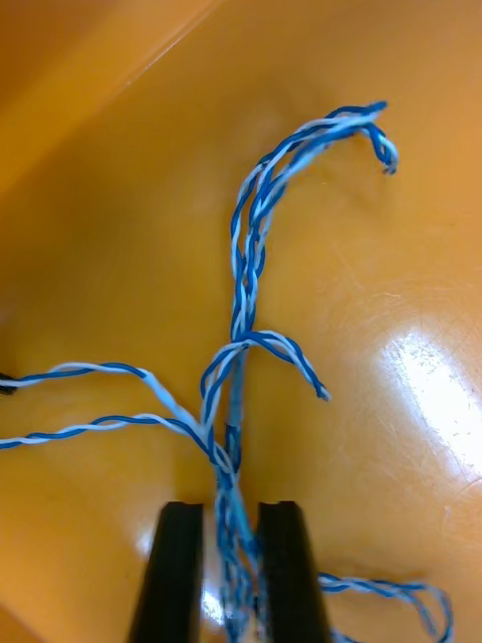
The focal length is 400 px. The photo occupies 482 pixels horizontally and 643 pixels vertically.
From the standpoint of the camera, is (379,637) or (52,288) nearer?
(52,288)

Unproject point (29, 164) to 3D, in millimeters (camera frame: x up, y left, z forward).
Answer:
(36, 47, 91)

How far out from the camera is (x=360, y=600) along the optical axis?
0.395 feet

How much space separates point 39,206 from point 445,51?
100 mm

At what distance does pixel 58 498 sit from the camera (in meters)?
0.11

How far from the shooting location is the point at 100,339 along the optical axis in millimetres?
102

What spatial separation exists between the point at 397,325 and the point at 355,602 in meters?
0.09

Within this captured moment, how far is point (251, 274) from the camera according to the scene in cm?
9.8

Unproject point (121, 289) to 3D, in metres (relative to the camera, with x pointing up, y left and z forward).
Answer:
(0.008, 0.028, 0.099)

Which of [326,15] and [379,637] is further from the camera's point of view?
[379,637]

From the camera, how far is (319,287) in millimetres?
100

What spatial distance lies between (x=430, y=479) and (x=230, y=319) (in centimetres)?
7.4

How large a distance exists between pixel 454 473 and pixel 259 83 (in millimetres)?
115

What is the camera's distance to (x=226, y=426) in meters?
0.11

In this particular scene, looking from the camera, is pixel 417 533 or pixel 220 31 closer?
pixel 220 31

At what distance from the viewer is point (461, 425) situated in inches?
4.26

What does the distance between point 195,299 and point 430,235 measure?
6.0 centimetres

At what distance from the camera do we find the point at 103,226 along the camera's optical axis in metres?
0.10

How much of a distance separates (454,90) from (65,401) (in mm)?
122

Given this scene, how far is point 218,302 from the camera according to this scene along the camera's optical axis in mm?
100

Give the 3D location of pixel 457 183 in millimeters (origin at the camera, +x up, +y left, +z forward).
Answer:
(33, -54, 95)
